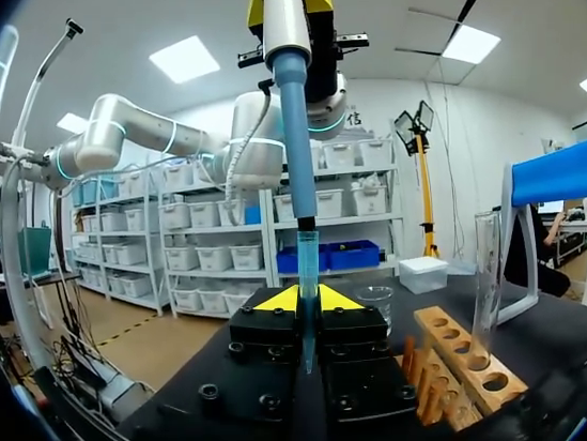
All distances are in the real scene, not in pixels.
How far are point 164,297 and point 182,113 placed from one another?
241.2 cm

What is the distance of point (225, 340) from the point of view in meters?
0.369

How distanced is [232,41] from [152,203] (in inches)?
77.23

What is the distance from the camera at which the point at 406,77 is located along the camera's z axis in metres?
2.152

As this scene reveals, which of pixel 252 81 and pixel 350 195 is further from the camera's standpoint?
pixel 252 81

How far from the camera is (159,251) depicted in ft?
7.826

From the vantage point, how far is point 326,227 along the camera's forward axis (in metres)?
2.380

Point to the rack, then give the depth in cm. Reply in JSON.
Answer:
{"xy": [466, 367], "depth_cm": 10.7}

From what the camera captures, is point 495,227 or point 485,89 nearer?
point 495,227

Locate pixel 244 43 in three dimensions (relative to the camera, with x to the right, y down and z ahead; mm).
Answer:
(-508, -1657, 1619)

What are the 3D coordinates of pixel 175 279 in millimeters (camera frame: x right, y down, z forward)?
(-1335, 683, 2249)

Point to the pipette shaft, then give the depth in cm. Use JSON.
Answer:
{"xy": [290, 116], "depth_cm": 9.8}

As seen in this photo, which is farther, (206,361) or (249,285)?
(249,285)

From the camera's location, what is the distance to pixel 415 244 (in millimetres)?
2186

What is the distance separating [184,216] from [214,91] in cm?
161.0

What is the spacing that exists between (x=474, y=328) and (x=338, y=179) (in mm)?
2140

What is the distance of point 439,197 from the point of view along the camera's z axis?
2157 mm

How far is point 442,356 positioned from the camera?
0.221 m

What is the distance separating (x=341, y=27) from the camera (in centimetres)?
143.9
